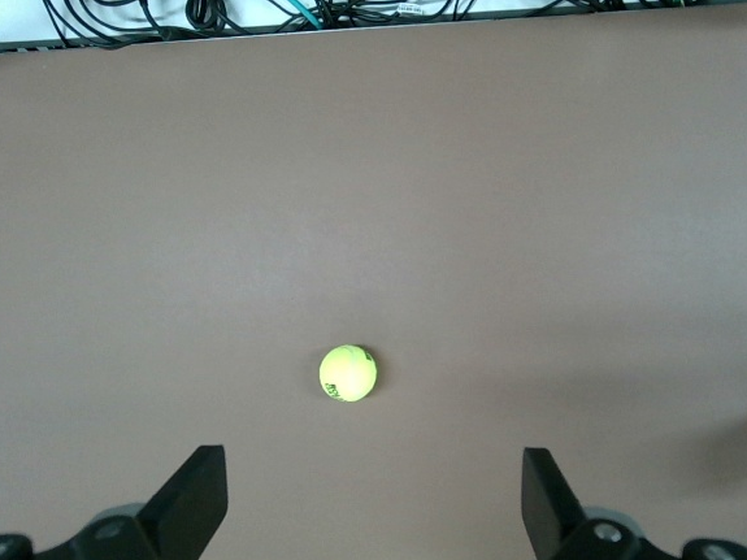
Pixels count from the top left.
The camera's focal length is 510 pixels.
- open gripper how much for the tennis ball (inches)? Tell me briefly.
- For the tennis ball, the width is 2.6 in.
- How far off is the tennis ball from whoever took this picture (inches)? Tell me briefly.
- The tennis ball is at a depth of 23.1 in.
